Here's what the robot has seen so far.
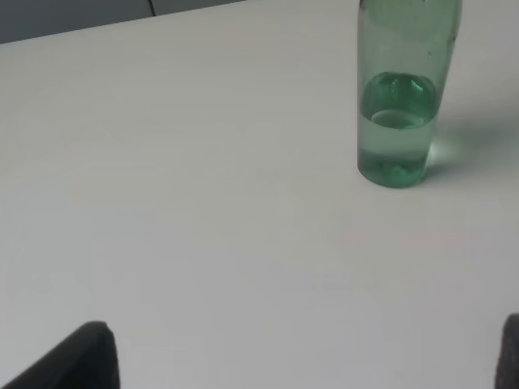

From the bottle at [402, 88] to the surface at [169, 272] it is 8 inches.
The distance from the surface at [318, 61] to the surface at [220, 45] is 4 inches.
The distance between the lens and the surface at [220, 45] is 25 inches.
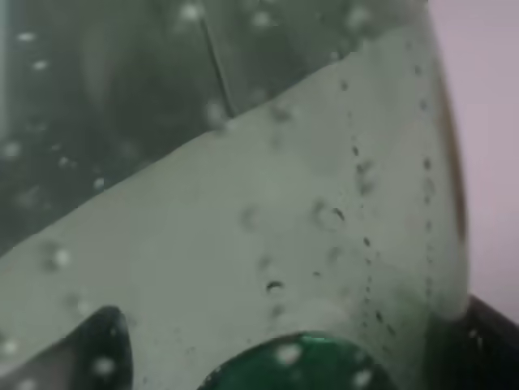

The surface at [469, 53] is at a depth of 15 inches.
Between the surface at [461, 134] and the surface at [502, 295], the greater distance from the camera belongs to the surface at [461, 134].
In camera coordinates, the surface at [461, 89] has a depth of 14 inches.
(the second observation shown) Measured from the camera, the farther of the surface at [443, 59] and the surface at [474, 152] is the surface at [443, 59].
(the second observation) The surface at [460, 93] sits 14 inches from the camera.
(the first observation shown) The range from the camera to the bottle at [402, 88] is 16 inches.
